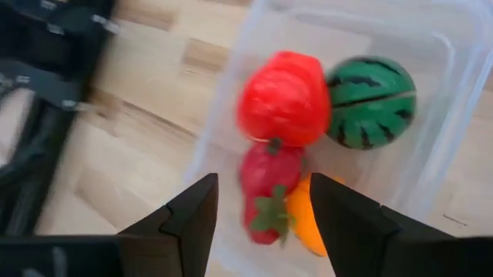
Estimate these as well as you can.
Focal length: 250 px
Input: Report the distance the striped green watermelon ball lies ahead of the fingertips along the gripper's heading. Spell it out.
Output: two inches
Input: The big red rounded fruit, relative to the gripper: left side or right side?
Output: right
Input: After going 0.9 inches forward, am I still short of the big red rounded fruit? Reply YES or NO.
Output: YES
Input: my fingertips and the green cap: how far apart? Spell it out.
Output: two inches
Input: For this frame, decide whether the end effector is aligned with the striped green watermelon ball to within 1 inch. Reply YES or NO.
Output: NO
